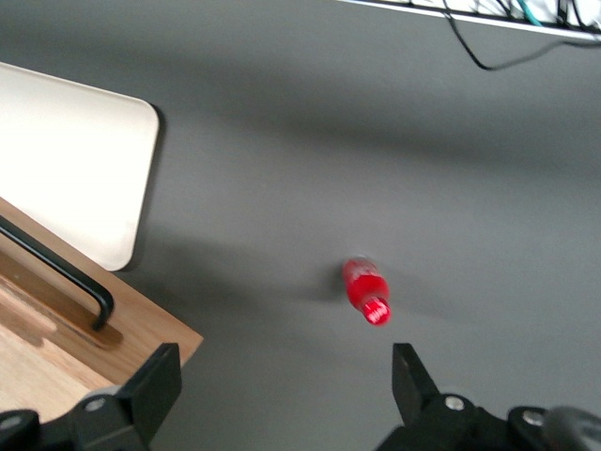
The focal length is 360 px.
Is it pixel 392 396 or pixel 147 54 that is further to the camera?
pixel 392 396

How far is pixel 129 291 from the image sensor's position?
39.4cm

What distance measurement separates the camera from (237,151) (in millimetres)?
558

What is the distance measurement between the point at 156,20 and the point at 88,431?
605mm

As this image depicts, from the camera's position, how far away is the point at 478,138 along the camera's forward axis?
54.6 cm

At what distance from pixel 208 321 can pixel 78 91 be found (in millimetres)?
413

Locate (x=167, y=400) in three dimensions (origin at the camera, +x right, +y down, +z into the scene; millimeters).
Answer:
(-49, 63, 129)

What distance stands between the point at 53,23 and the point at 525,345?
2.919 feet

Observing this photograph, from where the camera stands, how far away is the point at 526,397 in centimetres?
58.5

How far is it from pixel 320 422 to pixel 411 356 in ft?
1.799

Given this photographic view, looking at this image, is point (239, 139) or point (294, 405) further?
point (294, 405)

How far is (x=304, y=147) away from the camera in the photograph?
55.5cm

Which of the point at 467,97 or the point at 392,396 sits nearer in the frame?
the point at 467,97

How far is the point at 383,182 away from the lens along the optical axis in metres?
0.556

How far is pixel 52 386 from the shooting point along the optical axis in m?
0.378

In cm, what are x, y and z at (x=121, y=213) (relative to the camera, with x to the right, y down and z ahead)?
(-29.0, -1.9, 56.9)

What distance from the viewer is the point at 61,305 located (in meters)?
0.305

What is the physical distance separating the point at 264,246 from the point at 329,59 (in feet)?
0.987

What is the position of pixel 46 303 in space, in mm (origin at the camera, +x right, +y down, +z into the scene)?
(-214, 64, 297)

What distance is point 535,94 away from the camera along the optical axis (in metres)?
0.536

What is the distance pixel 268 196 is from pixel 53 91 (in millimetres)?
370
